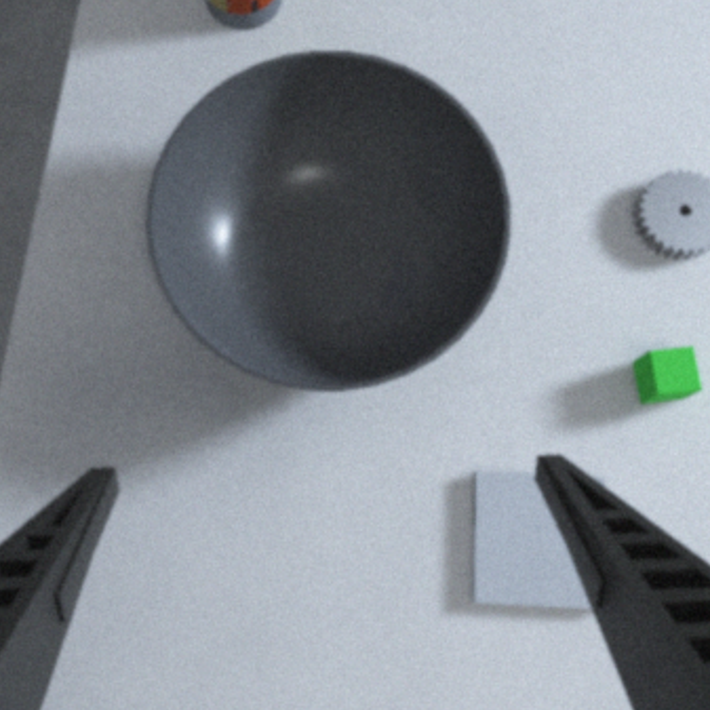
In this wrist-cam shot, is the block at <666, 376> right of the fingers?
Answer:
Yep
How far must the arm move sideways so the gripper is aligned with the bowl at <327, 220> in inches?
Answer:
0.2 inches right
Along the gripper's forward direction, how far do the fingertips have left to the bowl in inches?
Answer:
13.4 inches
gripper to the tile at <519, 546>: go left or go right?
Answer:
Right
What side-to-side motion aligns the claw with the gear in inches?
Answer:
8.3 inches right
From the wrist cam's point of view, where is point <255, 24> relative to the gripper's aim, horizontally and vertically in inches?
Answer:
1.5 inches left, 3.2 inches up
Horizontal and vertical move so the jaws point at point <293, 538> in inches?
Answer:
0.6 inches left, 6.9 inches down
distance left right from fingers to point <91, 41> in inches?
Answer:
5.6 inches left
